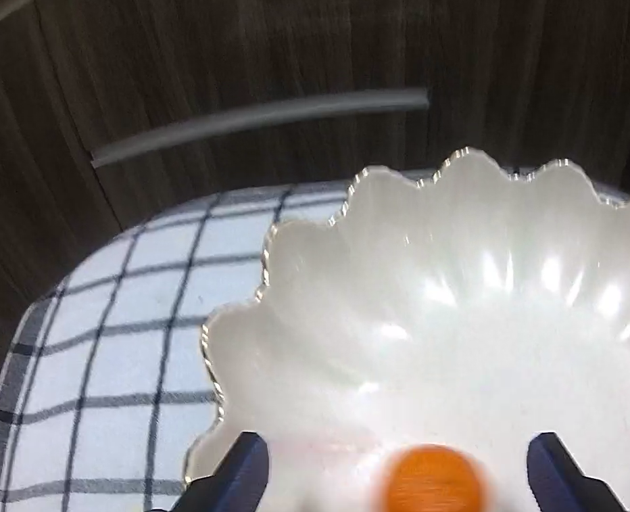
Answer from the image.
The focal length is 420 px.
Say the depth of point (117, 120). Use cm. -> 62
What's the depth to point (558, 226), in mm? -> 220
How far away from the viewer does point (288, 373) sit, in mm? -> 188
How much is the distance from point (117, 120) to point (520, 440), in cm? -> 71
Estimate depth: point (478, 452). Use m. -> 0.17
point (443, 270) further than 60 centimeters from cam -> no
